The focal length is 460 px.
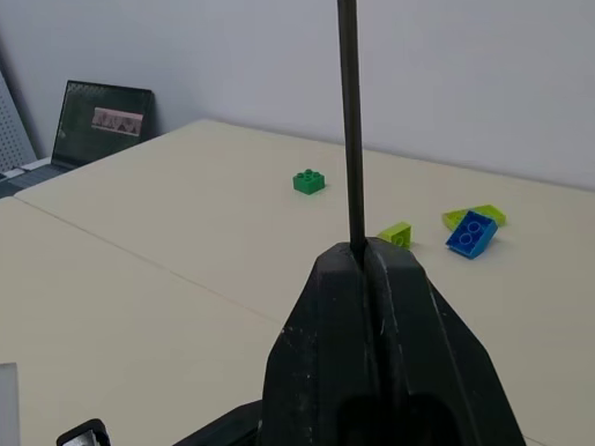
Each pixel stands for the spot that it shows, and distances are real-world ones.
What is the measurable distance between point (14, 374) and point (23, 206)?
0.66m

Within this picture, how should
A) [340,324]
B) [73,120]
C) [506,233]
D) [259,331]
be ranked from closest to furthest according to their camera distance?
[340,324] < [259,331] < [506,233] < [73,120]

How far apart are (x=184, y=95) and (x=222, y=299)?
65.9 cm

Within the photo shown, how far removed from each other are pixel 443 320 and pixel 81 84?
4.390ft

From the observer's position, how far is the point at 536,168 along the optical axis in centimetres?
58.9

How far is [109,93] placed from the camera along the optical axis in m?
1.14

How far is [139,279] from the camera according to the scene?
476 mm

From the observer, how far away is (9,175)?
1.20 meters

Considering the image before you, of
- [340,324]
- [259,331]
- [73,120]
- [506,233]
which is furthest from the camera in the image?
[73,120]

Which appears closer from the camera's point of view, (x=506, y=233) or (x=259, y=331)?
(x=259, y=331)

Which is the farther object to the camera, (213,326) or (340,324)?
(213,326)

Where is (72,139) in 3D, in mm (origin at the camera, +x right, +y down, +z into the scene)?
(-602, -223, 1218)

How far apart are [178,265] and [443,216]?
0.979ft

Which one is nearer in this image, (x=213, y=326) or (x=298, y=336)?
(x=298, y=336)

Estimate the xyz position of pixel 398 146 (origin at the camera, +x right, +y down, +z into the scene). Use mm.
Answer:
(155, -119, 702)

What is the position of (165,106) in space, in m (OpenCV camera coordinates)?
(-0.299, -0.262, 1.031)

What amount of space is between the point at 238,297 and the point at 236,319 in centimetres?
3.1

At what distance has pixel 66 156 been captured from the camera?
4.043ft

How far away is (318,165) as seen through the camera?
0.69 metres

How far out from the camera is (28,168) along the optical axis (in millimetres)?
1252

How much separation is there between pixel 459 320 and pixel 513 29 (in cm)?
57.7

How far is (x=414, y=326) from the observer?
6.6cm

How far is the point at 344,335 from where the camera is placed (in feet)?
0.21
